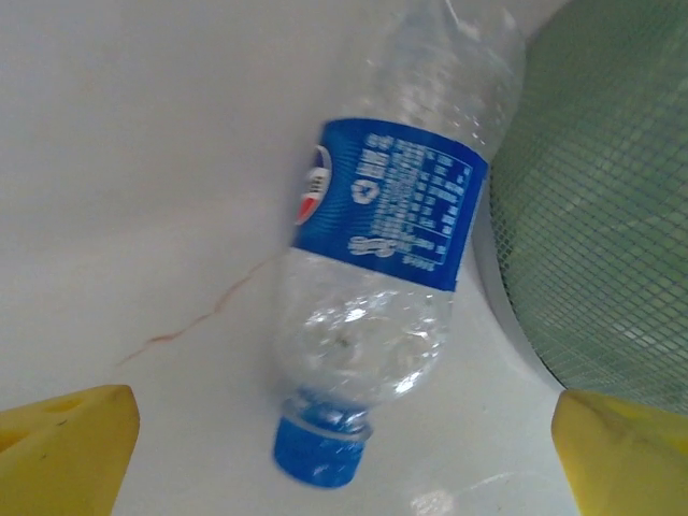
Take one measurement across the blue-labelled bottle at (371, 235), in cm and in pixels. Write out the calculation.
Actual span ≈ 5.2 cm
Opposite edges: (298, 213), (460, 262)
Apparent span = √((460 − 298)² + (262 − 213)²) = 169 px
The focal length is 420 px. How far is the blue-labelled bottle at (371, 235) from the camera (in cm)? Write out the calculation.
Distance = focal length × actual span ÷ apparent span = 420 × 5.2 ÷ 169 = 12.9 cm
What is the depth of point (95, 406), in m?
0.080
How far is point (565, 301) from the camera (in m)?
0.136
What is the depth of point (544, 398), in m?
0.195
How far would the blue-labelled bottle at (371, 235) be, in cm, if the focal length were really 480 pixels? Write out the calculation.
Distance = focal length × actual span ÷ apparent span = 480 × 5.2 ÷ 169 = 14.8 cm
